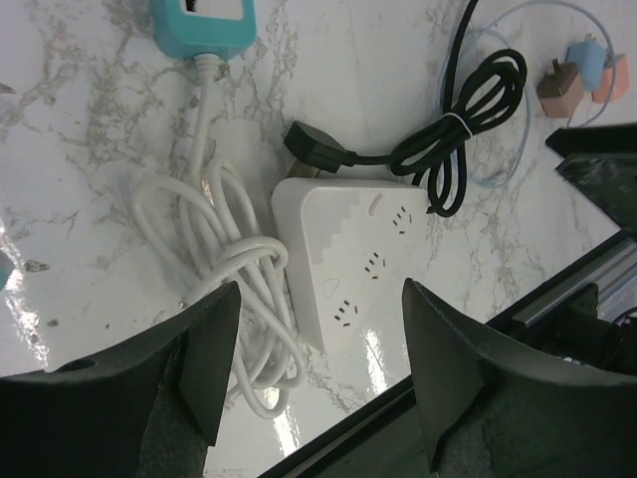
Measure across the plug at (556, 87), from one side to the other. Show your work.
Real span ≈ 4.8 cm
Edge pixels: (543, 79), (579, 101)
Span in the image = √((579 - 543)² + (101 - 79)²) = 42 px
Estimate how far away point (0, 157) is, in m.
0.192
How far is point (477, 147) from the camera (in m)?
0.386
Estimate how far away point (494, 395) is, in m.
0.067
